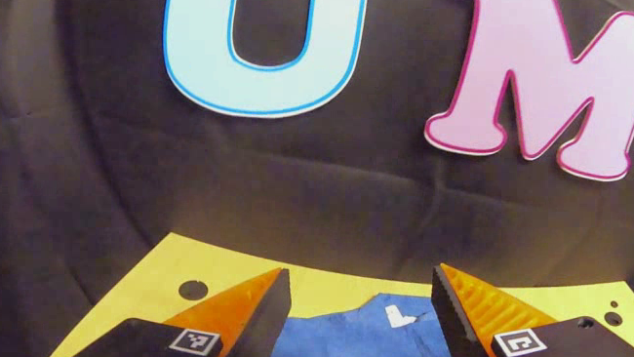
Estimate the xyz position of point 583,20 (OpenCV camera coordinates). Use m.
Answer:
(0.352, -0.244, 0.251)

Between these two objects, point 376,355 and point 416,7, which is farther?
point 376,355

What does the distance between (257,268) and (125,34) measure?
57.3cm

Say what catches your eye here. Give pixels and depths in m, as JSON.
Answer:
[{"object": "yellow table", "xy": [594, 309], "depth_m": 0.413}]

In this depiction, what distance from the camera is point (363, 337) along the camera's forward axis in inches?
18.15

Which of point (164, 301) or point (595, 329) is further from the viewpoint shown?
point (164, 301)

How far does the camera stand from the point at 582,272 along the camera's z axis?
1.459ft

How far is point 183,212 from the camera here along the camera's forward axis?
613 mm

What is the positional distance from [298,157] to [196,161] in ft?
0.643

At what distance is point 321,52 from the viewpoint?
1.248 ft

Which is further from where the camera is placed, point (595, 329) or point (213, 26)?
point (213, 26)

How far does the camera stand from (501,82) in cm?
33.5

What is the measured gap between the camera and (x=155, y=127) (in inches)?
20.22

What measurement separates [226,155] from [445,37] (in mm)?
389

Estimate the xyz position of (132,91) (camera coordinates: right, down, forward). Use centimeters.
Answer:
(-35.0, -17.5, 48.6)

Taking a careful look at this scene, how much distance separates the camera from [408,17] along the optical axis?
1.094ft

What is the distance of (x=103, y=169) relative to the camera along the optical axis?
0.615 meters

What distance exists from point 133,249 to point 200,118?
0.535m
